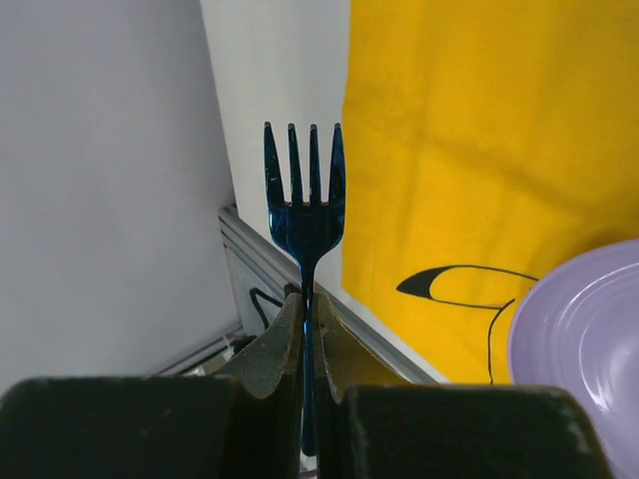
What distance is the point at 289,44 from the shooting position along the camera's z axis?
0.331 metres

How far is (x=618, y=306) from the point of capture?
0.193 metres

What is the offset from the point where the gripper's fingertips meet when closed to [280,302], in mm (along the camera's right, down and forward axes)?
(-56, 71, 447)

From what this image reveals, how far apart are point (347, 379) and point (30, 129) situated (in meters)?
0.529

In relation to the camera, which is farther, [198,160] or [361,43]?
[198,160]

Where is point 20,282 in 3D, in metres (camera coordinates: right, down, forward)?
(-0.399, 0.054, 0.516)

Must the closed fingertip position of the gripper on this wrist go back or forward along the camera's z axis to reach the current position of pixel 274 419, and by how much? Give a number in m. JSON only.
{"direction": "back", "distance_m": 0.102}

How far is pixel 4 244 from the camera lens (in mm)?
484

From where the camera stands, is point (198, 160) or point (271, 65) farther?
point (198, 160)

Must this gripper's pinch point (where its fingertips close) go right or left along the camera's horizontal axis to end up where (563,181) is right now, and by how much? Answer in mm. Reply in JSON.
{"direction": "right", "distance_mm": 127}

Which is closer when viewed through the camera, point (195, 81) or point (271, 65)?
point (271, 65)

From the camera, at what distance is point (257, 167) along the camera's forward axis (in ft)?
1.576

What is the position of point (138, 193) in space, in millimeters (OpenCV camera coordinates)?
(-261, -72, 560)

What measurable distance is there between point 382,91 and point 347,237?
0.491 feet

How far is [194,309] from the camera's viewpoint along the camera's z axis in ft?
2.392

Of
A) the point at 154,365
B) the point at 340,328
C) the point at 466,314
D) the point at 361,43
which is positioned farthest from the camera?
the point at 154,365

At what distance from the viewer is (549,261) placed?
22.1 centimetres

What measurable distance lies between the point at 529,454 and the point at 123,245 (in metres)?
0.634

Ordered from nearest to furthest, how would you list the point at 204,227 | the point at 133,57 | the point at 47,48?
the point at 47,48, the point at 133,57, the point at 204,227

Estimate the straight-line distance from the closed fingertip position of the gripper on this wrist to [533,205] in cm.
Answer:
14.4

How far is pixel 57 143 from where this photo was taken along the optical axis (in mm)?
469

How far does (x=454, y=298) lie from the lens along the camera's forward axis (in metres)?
0.295

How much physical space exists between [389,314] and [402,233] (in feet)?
0.326

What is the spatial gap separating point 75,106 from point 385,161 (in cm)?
39.4

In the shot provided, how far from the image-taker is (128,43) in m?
0.466

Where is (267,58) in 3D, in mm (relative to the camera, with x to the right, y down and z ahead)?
(-49, -174, 367)

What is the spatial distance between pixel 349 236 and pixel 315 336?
0.281 meters
